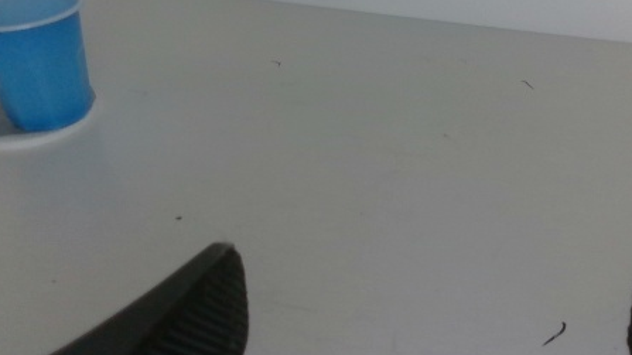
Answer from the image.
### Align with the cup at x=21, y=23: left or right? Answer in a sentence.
The cup at x=21, y=23 lies to the gripper's left.

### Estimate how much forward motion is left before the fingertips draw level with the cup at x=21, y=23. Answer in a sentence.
The axial distance from the jaws to the cup at x=21, y=23 is 0.307 m.

